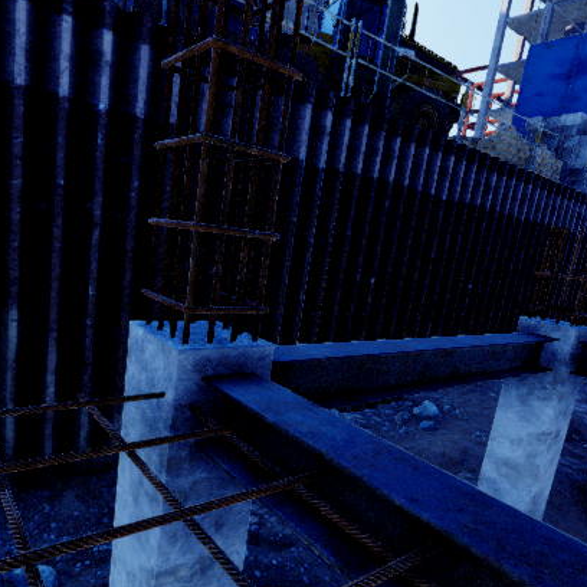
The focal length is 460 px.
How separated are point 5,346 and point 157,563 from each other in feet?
14.6

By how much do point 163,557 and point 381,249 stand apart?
28.9ft

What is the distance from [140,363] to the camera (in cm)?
247

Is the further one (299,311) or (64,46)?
(299,311)

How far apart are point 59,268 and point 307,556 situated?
5.07 meters

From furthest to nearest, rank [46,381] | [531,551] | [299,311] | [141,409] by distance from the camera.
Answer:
[299,311]
[46,381]
[141,409]
[531,551]

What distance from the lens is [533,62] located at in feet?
144

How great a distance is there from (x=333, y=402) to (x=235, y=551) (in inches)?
46.6

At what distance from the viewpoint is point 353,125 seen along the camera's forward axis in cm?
913

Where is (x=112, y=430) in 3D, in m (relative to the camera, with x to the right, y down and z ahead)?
(-0.76, 0.58, 1.82)

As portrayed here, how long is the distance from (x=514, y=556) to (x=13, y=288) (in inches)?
234

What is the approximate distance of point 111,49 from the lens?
5835 mm

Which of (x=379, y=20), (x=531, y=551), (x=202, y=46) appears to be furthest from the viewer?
(x=379, y=20)

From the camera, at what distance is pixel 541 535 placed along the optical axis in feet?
4.46

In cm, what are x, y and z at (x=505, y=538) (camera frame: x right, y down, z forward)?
(58, 68, 131)

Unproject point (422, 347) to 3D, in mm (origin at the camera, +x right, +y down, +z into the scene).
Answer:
(1026, 460, 3923)

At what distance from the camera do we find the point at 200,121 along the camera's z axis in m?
6.83

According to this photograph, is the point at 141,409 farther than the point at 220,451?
Yes

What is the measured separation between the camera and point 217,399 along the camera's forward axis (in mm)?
2361

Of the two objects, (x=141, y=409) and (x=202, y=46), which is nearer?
(x=202, y=46)

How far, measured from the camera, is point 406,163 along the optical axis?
1021 cm

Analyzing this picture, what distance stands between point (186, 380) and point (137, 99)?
5204 mm

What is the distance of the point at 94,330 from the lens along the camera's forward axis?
20.5 feet
